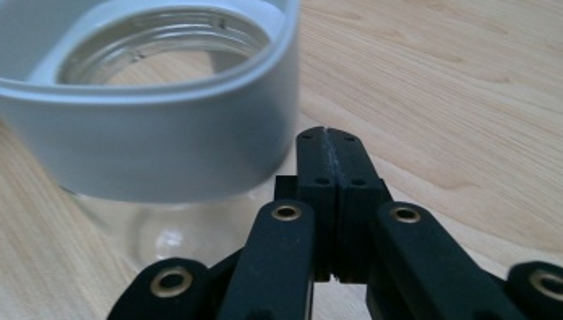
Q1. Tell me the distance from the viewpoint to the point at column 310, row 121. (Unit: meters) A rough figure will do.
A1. 0.21 meters

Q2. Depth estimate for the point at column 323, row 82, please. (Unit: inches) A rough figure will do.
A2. 9 inches

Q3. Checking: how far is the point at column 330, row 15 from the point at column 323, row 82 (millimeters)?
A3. 85 millimeters

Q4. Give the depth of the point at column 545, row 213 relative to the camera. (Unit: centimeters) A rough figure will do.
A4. 17 centimeters

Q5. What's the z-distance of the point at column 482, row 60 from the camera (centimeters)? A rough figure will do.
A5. 24 centimeters

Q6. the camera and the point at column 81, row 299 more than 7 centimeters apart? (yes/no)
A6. yes

